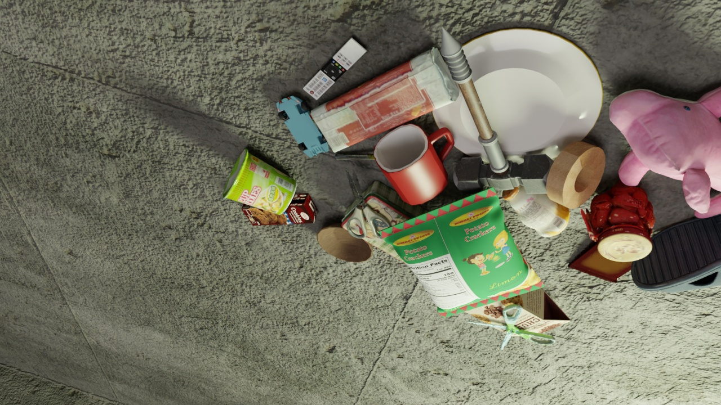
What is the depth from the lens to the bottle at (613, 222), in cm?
76.3
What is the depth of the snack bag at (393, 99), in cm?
75.1
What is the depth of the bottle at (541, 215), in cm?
81.9
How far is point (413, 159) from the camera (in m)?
0.746
